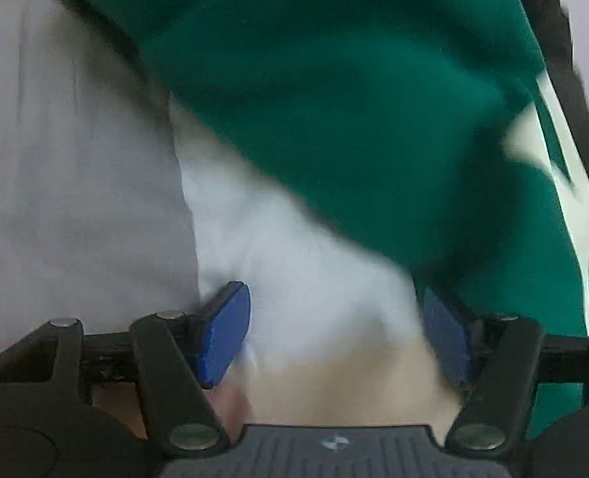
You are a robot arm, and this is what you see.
Point (457,165) has a depth from the camera of 0.173 m.
Point (178,429) has a depth from the camera of 0.068 m.
Point (332,145) has a depth from the camera of 0.161 m.
Point (384,291) has a depth from the camera of 0.194 m.
Point (516,397) has a depth from the camera of 0.070 m.
Point (66,178) has a depth from the camera of 0.135 m.
